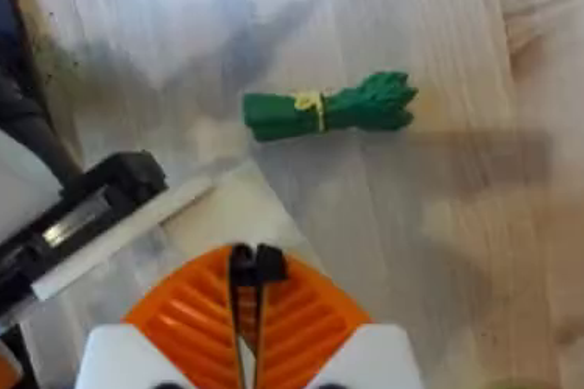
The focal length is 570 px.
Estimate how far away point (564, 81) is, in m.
0.337
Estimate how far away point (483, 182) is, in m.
0.352
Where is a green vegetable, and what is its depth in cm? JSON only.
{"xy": [334, 108], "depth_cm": 34.0}
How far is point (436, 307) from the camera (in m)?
0.368
